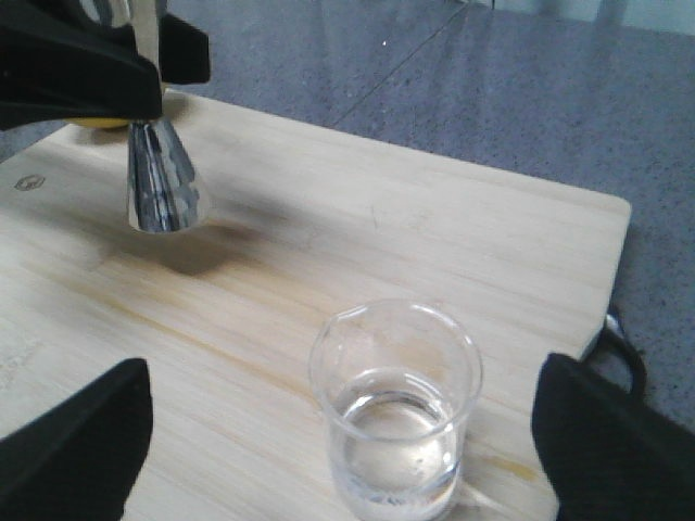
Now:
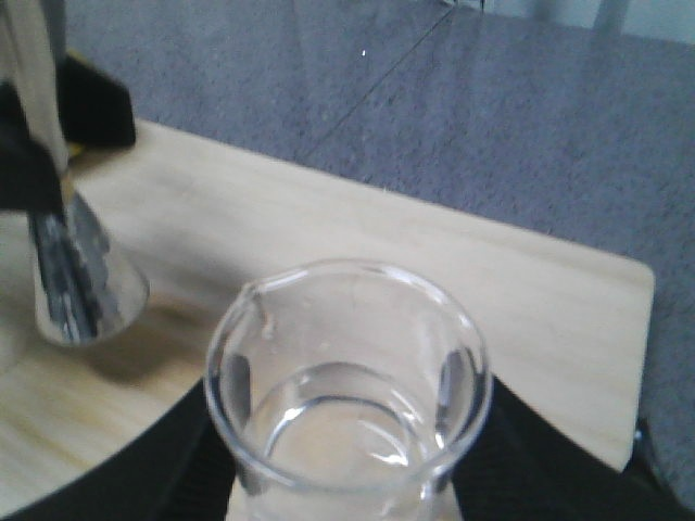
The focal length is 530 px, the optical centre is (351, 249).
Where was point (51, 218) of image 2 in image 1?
[146, 129]
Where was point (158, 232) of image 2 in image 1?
[211, 175]
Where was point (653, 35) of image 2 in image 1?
[649, 28]
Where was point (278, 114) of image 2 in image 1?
[309, 92]
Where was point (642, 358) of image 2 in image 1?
[615, 263]
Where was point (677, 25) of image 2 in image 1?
[671, 18]
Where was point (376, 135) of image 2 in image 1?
[395, 108]
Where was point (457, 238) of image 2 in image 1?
[464, 180]
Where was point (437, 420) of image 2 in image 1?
moved
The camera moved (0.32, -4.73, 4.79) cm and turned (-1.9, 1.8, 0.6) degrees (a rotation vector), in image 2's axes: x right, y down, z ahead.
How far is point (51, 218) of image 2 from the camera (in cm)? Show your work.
Match in image 1: (146, 129)
Lens distortion: small
With the camera's turn undone = (146, 129) rotated by (1.9, -1.8, -0.6) degrees = (123, 111)
Shift in y = 111 - 218 = -107 px
Pixels from centre = 111 - 249 = -138 px
Depth = (focal length * move down - pixels from centre * move ahead) / shift = (530 * (-4.73) - (-138) * 4.79) / (-107) = (-2506.9 - (-661.02)) / (-107) = -1845.88 / (-107) = 17.3 cm
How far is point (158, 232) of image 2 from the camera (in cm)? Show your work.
Match in image 1: (211, 175)
Lens distortion: small
With the camera's turn undone = (211, 175) rotated by (1.9, -1.8, -0.6) degrees = (191, 158)
Shift in y = 158 - 232 = -74 px
Pixels from centre = 158 - 249 = -91 px
Depth = (focal length * move down - pixels from centre * move ahead) / shift = (530 * (-4.73) - (-91) * 4.79) / (-74) = (-2506.9 - (-435.89)) / (-74) = -2071.01 / (-74) = 28.0 cm
